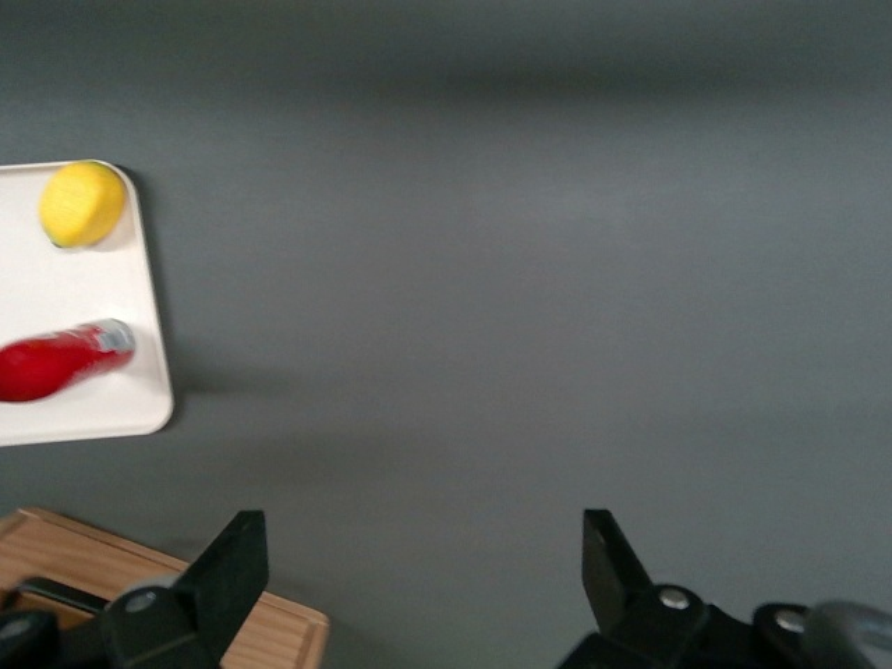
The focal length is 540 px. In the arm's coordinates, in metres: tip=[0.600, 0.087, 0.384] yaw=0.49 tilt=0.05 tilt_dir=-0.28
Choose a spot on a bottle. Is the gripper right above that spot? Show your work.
Bottle: at (38, 365)
Going straight down, the gripper lands at: (429, 326)
Offset right in the picture ≈ -0.295 m
Offset up in the picture ≈ -0.003 m
Picture right, in the arm's axes = (cos(yaw), sin(yaw)) = (cos(0.49), sin(0.49)) = (0.882, 0.471)
Picture up, in the arm's axes = (-sin(yaw), cos(yaw)) = (-0.471, 0.882)
Move = offset right * picture right + offset up * picture up = -0.295 * (0.882, 0.471) + (-0.003) * (-0.471, 0.882) = (-0.259, -0.142) m
Target = tip + move = (0.600, 0.087) + (-0.259, -0.142) = (0.341, -0.055) m
Length of the move = sqrt((-0.259)^2 + (-0.142)^2) = 0.295 m
Lined up (within 0.02 m)? 0.295 >= 0.02, so no
